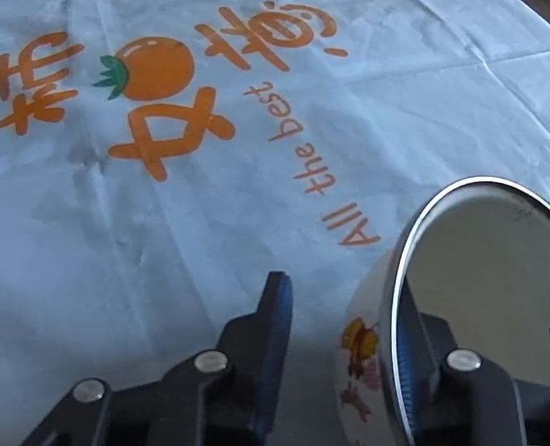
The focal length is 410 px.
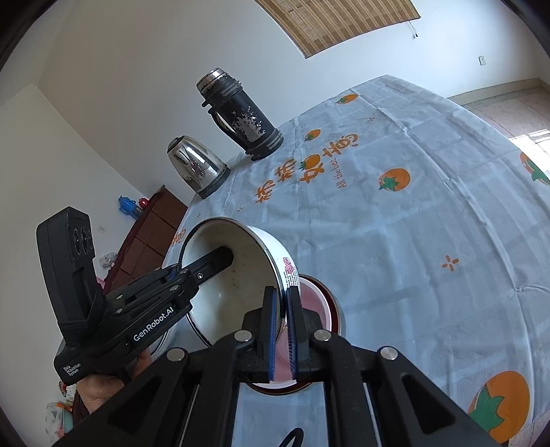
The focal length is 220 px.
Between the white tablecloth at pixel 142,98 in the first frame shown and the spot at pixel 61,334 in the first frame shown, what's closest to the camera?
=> the spot at pixel 61,334 in the first frame shown
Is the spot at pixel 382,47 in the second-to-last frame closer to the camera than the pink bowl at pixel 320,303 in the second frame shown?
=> no
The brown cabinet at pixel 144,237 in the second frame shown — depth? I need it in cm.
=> 205.2 cm
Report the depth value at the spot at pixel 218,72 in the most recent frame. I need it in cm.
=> 51.8 cm
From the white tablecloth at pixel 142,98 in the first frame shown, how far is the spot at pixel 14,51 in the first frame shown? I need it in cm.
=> 11.0 cm
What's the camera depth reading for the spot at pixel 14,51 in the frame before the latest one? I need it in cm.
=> 20.6 cm
